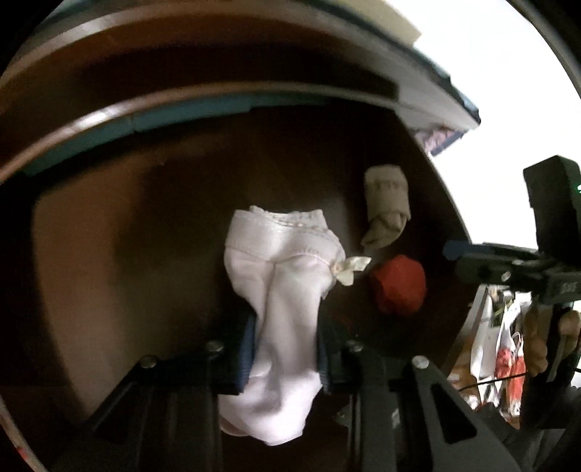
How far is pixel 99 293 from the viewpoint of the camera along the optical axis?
0.418 feet

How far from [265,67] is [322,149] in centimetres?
16.2

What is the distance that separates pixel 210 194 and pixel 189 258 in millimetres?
62

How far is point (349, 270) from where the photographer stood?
11.5 centimetres

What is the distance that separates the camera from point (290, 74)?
11.7cm

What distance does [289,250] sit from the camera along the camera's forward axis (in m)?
0.12

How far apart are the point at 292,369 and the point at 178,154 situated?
208mm

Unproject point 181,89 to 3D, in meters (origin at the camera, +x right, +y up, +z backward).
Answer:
(-0.060, 0.092, -0.093)

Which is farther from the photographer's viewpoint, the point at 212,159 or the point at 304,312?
the point at 212,159

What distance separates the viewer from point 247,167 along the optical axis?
0.694ft

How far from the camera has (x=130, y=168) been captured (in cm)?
16.4

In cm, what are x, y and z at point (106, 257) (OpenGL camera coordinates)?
(-14.5, -0.8, -13.7)

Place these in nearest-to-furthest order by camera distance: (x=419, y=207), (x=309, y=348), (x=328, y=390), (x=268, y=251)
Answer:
(x=328, y=390) → (x=309, y=348) → (x=268, y=251) → (x=419, y=207)

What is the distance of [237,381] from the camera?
0.07 metres

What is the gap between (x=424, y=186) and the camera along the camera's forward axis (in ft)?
0.68

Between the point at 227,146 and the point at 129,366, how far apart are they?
223mm

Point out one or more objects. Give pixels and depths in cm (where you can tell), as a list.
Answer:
- open dark wooden drawer (109, 236): 14.2 cm
- beige garment (387, 214)
- red garment (398, 285)

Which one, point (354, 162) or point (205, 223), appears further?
point (354, 162)
